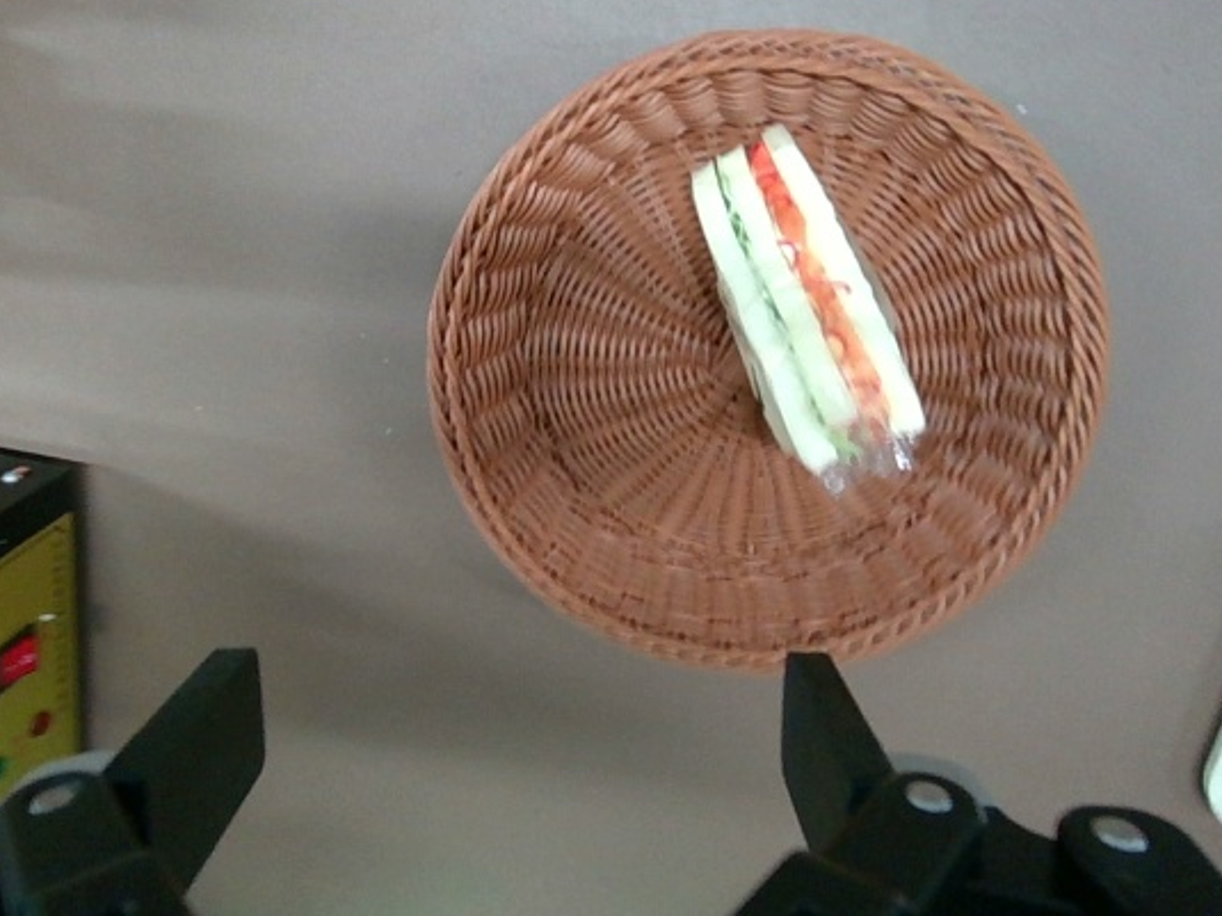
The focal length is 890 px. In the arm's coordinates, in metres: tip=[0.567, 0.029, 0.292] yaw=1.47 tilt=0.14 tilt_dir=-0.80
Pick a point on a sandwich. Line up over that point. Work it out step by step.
Sandwich: at (807, 300)
Going straight down, the gripper lands at: (618, 335)
Error right in the image ≈ 0.076 m
Error up in the image ≈ 0.032 m
Image right, in the arm's axes = (cos(yaw), sin(yaw)) = (cos(1.47), sin(1.47)) = (0.101, 0.995)
Image up, in the arm's axes = (-sin(yaw), cos(yaw)) = (-0.995, 0.101)
Move = error right × image right + error up × image up = 0.076 × (0.101, 0.995) + 0.032 × (-0.995, 0.101) = (-0.024, 0.079) m
New position = tip + move = (0.567, 0.029) + (-0.024, 0.079) = (0.543, 0.108) m
Distance to move = √((-0.024)² + 0.079²) = 0.083 m
Lined up already (within 0.02 m)? 0.083 ≥ 0.02, so no
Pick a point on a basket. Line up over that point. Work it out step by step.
Basket: at (624, 368)
Going straight down, the gripper lands at: (618, 335)
Error right in the image ≈ 0.003 m
Error up in the image ≈ -0.017 m
Image right, in the arm's axes = (cos(yaw), sin(yaw)) = (cos(1.47), sin(1.47)) = (0.101, 0.995)
Image up, in the arm's axes = (-sin(yaw), cos(yaw)) = (-0.995, 0.101)
Move = error right × image right + error up × image up = 0.003 × (0.101, 0.995) + (-0.017) × (-0.995, 0.101) = (0.017, 0.001) m
New position = tip + move = (0.567, 0.029) + (0.017, 0.001) = (0.584, 0.030) m
Distance to move = √(0.017² + 0.001²) = 0.017 m
Lined up already (within 0.02 m)? 0.017 < 0.02, so yes
